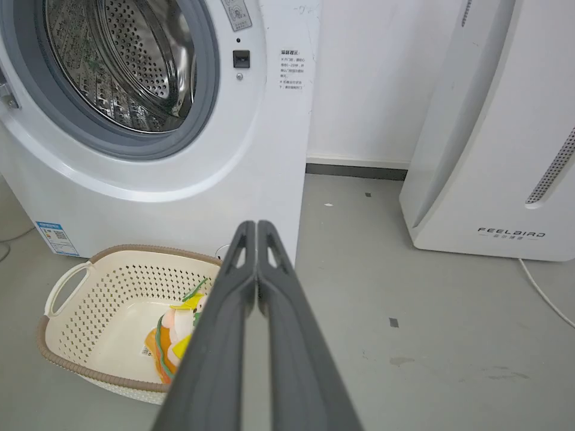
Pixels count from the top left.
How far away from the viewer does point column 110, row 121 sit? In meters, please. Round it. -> about 0.52 m
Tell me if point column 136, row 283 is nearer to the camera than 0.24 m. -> no
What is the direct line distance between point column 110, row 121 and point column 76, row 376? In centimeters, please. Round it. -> about 48 cm
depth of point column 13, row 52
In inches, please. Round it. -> about 15 in
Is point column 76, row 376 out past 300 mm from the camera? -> yes
